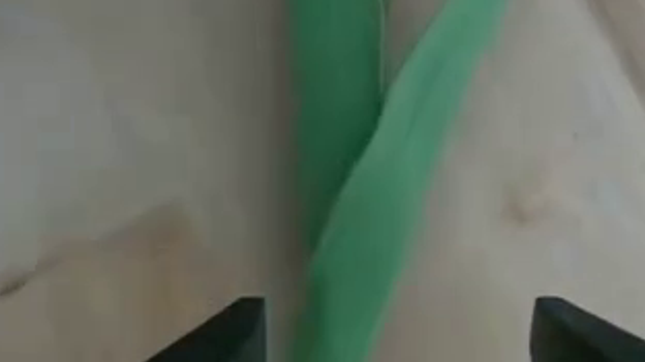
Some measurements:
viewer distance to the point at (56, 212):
0.117 metres
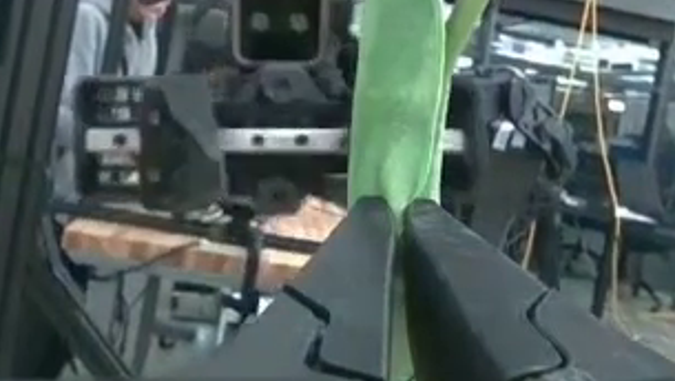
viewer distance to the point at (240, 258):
1.529 metres
